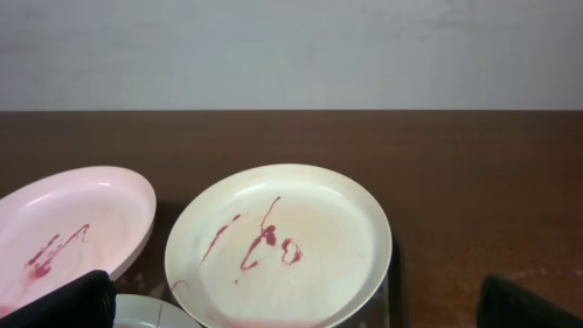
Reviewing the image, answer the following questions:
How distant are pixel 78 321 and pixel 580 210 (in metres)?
0.45

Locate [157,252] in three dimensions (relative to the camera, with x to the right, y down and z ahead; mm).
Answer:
(-127, 84, 361)

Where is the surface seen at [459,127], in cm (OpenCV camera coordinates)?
(25.0, -5.4, 55.8)

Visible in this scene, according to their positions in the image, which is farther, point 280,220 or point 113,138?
point 113,138

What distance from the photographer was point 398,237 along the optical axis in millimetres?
361

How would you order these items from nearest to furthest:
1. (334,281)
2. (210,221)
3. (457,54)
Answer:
(334,281), (210,221), (457,54)

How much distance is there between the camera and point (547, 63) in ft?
1.85

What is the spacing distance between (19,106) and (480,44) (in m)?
0.83

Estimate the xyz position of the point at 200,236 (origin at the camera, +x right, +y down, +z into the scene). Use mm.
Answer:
(-84, 67, 354)

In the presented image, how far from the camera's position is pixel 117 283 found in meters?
0.33

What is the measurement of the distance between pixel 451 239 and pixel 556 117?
0.36 metres

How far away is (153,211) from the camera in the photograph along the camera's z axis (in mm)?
368

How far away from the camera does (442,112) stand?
23.99 inches

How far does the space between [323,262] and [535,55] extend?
0.48 meters

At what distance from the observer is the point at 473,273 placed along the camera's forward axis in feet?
1.04

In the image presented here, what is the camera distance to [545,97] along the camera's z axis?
588 millimetres

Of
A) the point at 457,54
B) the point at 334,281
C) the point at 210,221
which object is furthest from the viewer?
the point at 457,54

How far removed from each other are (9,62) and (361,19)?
632 millimetres

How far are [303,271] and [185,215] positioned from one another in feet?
0.41

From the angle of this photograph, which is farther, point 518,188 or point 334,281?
point 518,188

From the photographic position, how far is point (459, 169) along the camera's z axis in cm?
45.8

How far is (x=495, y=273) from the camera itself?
0.32m

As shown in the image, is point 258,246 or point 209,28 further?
point 209,28
